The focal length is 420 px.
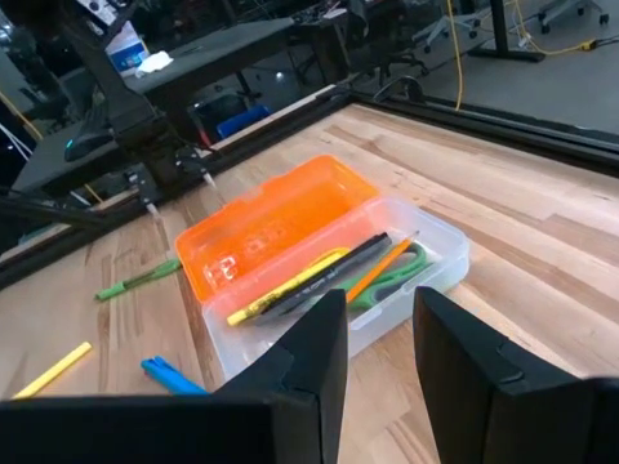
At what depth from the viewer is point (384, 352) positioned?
31.4cm

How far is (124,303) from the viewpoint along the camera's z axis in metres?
0.523

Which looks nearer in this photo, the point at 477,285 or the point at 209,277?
the point at 477,285

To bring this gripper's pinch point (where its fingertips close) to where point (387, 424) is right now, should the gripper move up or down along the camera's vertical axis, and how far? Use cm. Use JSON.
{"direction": "down", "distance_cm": 10.7}

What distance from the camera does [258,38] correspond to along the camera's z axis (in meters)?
1.082

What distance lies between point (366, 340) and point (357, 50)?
349.6 cm

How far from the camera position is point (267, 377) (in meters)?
0.063

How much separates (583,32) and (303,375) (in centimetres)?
398.2

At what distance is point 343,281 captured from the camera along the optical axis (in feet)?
1.286

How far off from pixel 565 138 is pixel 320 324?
0.445m

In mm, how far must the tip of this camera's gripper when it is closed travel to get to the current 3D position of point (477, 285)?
254

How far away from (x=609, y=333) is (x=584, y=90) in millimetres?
2701

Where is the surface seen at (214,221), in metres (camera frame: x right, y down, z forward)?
(-0.112, -0.013, 0.508)

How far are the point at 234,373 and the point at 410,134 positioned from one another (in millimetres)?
423

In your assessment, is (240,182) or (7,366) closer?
(7,366)

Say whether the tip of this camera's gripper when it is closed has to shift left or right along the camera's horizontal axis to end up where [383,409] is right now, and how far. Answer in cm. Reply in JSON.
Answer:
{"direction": "right", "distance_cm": 3.2}

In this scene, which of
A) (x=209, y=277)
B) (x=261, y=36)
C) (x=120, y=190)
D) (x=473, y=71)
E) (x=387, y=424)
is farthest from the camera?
(x=473, y=71)

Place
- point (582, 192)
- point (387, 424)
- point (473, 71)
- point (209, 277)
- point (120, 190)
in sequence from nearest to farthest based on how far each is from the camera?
1. point (387, 424)
2. point (582, 192)
3. point (209, 277)
4. point (120, 190)
5. point (473, 71)

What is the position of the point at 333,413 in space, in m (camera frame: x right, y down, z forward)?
(0.004, 0.032, 0.074)

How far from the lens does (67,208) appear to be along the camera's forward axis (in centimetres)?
70.9

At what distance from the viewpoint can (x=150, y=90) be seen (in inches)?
39.93

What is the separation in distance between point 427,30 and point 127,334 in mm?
3866

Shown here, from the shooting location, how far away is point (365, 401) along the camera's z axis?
28.7 centimetres

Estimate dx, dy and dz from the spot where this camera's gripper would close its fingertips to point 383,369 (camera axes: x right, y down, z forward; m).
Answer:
(0.037, 0.082, 0.194)

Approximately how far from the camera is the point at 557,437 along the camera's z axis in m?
0.043

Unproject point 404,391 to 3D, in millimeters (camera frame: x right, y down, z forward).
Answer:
(65, 110, 282)
